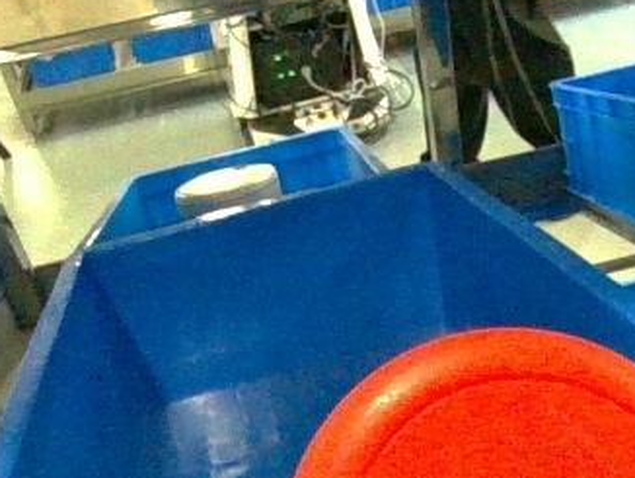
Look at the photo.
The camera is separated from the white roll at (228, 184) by 106.3 cm.
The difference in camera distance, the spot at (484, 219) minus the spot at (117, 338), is -12.1 cm.
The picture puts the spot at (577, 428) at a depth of 6.1 cm.
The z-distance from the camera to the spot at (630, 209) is 98.8 cm.
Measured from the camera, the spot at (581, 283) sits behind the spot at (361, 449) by 38.1 cm.
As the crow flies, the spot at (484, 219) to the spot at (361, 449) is 54.7 cm.
